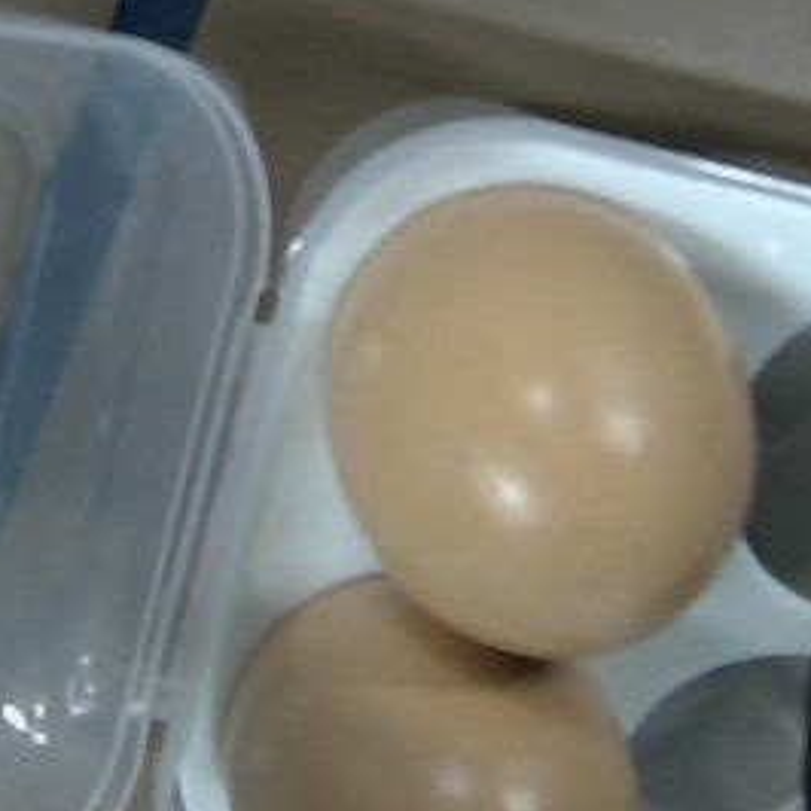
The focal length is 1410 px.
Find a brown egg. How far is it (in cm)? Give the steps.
Pixel: (544, 428)
Endpoints: (439, 206), (639, 634)
Size in pixels = √((639 - 439)² + (634 - 206)²) = 472 px
True size ≈ 4.4 cm
Depth = focal length · true size / size in pixels = 1410 · 4.4 / 472 = 13.1 cm
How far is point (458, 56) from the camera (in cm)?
17.6
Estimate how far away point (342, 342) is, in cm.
14.0
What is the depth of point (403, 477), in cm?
13.3
